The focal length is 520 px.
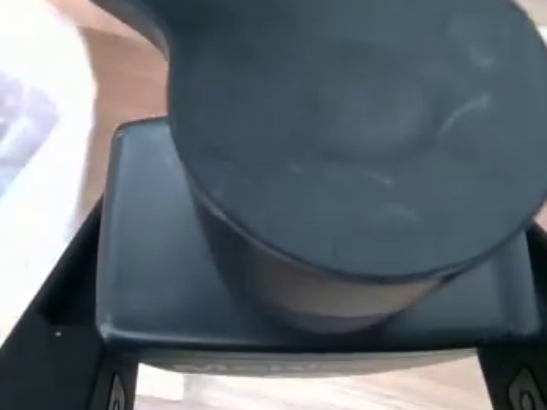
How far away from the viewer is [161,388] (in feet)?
1.43

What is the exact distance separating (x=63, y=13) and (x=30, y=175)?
0.592 feet

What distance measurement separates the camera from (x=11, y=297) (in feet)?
1.46

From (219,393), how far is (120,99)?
324mm

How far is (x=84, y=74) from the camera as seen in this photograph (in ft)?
1.80

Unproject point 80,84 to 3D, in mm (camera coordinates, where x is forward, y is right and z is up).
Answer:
(546, -211, 133)

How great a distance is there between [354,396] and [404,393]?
4.8 cm

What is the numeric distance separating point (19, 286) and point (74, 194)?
10.6cm

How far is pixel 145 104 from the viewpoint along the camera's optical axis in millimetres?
561

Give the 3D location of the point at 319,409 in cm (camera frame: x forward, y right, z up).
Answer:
(46.2, 4.1, -18.1)

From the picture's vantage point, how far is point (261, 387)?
457 millimetres

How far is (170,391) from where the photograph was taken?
439 mm

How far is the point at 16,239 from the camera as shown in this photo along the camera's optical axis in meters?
0.47

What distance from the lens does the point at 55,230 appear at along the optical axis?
489 millimetres

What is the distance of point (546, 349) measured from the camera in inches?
3.23

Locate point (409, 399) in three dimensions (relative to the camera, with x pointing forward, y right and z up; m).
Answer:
(0.481, 0.125, -0.179)
